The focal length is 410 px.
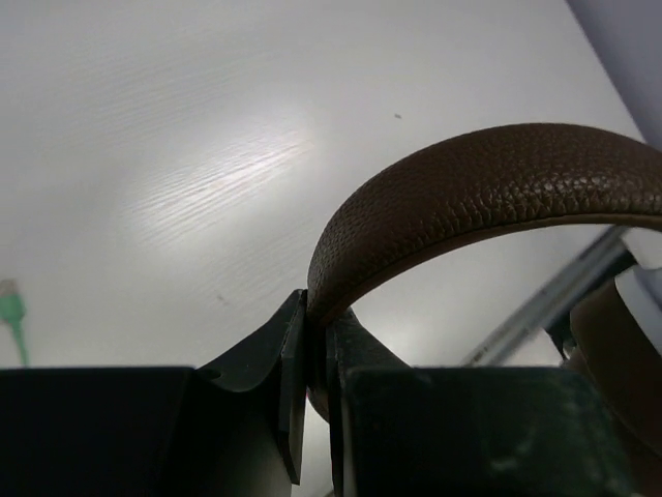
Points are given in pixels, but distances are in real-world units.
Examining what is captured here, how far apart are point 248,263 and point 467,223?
0.973ft

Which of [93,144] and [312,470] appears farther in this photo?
[312,470]

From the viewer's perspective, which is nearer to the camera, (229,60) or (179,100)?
(179,100)

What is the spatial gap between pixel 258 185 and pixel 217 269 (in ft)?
0.288

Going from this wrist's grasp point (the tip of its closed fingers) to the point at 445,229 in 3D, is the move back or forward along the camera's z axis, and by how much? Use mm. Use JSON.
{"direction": "back", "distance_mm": 60}

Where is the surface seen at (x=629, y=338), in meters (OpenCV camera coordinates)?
(0.108, 0.031, 0.146)

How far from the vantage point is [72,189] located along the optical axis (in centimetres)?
32.2

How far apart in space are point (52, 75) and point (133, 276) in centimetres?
18.0

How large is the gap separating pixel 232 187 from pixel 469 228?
0.313 m

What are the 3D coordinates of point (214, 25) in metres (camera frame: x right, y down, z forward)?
(-0.117, -0.224, 0.392)

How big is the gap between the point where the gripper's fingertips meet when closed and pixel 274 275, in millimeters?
227

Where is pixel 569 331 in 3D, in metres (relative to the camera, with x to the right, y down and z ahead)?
(0.288, 0.095, 0.491)

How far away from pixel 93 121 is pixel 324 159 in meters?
0.207

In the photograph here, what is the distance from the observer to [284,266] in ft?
1.236

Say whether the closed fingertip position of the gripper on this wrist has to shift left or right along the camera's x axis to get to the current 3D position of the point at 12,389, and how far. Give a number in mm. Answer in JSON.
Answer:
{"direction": "left", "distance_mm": 21}

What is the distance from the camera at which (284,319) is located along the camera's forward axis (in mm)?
111

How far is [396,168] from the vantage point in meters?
0.104

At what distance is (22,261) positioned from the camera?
11.85 inches

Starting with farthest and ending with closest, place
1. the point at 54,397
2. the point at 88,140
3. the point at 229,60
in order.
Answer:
the point at 229,60
the point at 88,140
the point at 54,397

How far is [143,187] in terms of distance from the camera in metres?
0.342

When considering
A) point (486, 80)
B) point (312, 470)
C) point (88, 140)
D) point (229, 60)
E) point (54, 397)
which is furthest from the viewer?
point (486, 80)

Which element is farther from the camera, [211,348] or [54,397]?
[211,348]

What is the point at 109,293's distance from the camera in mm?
319

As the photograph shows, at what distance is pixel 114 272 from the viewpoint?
32.3 cm

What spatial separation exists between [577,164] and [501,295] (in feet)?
1.357

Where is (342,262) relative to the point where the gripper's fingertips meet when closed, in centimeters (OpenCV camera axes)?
(0.8, -1.4, -4.8)

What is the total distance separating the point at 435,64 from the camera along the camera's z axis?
19.30 inches
